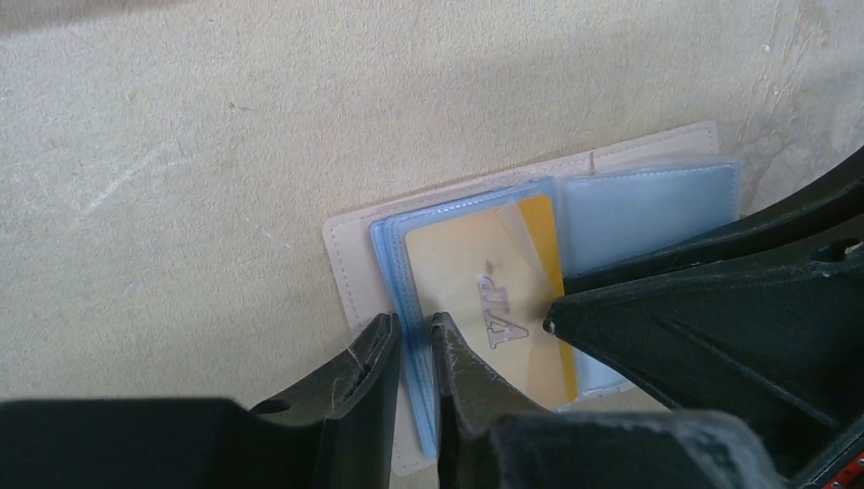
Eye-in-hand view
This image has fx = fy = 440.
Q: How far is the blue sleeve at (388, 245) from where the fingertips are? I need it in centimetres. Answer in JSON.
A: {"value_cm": 2.8}
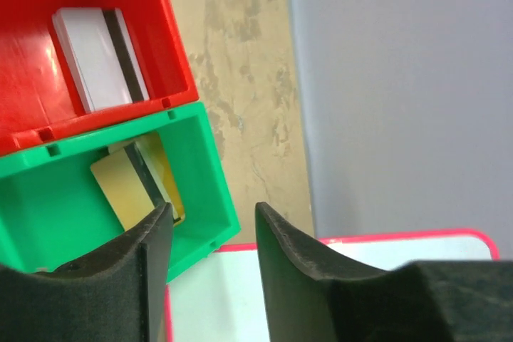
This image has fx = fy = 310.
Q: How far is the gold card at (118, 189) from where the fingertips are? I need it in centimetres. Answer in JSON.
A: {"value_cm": 15.0}
